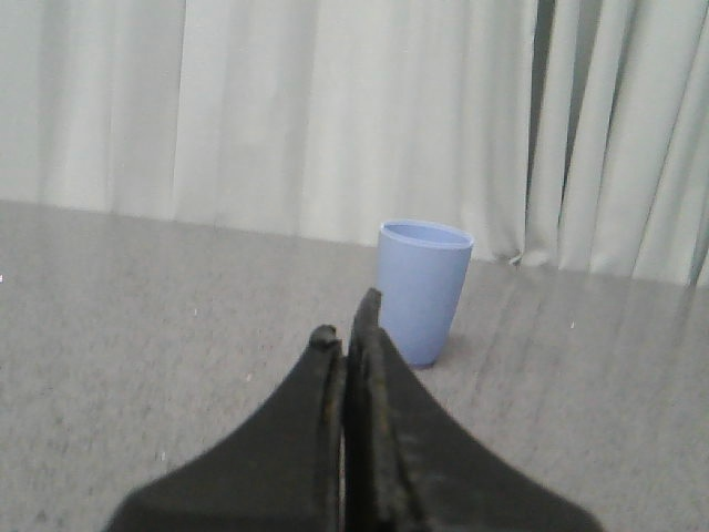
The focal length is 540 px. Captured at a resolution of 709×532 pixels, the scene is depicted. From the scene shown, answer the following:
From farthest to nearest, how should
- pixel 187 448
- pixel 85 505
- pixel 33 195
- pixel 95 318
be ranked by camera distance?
1. pixel 33 195
2. pixel 95 318
3. pixel 187 448
4. pixel 85 505

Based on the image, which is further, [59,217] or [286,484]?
[59,217]

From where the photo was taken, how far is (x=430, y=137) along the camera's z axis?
77.8 cm

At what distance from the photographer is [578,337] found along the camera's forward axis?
1.875 feet

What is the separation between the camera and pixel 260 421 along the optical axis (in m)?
0.080

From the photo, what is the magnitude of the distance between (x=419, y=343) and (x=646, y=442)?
0.567 ft

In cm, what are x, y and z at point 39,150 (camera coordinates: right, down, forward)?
(-44.4, -12.8, 76.9)

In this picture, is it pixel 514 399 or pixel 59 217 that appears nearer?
pixel 514 399

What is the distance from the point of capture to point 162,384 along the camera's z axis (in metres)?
0.376

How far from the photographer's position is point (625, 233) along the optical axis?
829 millimetres

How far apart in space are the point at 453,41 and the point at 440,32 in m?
0.022

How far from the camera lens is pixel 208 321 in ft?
1.591

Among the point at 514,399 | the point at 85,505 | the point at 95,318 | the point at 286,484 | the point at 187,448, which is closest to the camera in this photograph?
the point at 286,484

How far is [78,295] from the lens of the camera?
504 mm

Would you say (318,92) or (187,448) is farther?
(318,92)

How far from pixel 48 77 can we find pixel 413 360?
635mm

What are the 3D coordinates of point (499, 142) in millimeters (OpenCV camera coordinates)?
(206, -142, 780)

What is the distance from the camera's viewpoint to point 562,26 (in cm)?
73.7

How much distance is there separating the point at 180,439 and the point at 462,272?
23.6 centimetres

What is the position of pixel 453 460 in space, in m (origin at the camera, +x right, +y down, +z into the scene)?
(0.013, 0.028, 0.070)

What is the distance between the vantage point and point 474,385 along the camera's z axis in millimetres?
438

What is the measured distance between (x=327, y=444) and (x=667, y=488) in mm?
346

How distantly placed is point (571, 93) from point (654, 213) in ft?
0.743
